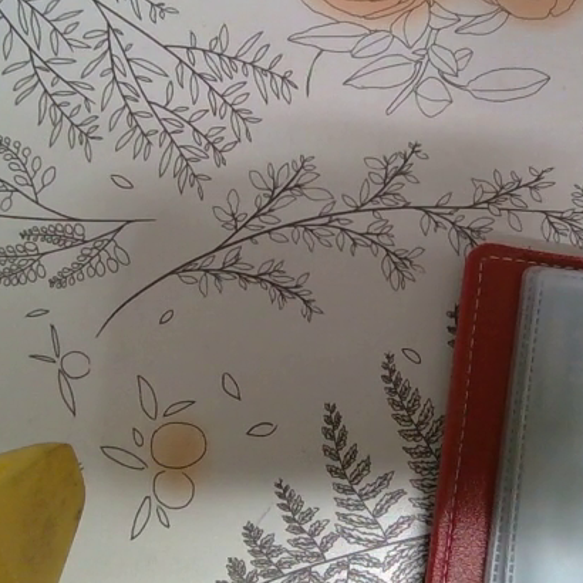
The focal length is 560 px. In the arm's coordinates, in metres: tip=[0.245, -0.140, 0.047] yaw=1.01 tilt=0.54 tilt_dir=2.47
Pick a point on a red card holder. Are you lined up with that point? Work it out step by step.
Red card holder: pixel (492, 279)
Where the gripper would land: (344, 423)
Error right in the picture ≈ 0.034 m
Error up in the picture ≈ 0.033 m
Picture right, in the arm's axes = (cos(yaw), sin(yaw)) = (cos(1.01), sin(1.01)) = (0.532, 0.847)
Picture up, in the arm's axes = (-sin(yaw), cos(yaw)) = (-0.847, 0.532)
Move = error right · picture right + error up · picture up = 0.034 · (0.532, 0.847) + 0.033 · (-0.847, 0.532) = (-0.010, 0.046) m
New position = tip + move = (0.245, -0.140) + (-0.010, 0.046) = (0.235, -0.094) m
Distance to move = √((-0.010)² + 0.046²) = 0.047 m
Lined up (within 0.02 m)? 0.047 ≥ 0.02, so no
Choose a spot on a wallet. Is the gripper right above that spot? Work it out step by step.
Wallet: pixel (575, 346)
Where the gripper would land: (344, 423)
Error right in the picture ≈ 0.051 m
Error up in the picture ≈ 0.018 m
Picture right, in the arm's axes = (cos(yaw), sin(yaw)) = (cos(1.01), sin(1.01)) = (0.532, 0.847)
Picture up, in the arm's axes = (-sin(yaw), cos(yaw)) = (-0.847, 0.532)
Move = error right · picture right + error up · picture up = 0.051 · (0.532, 0.847) + 0.018 · (-0.847, 0.532) = (0.012, 0.053) m
New position = tip + move = (0.245, -0.140) + (0.012, 0.053) = (0.257, -0.087) m
Distance to move = √(0.012² + 0.053²) = 0.054 m
Lined up (within 0.02 m)? 0.054 ≥ 0.02, so no
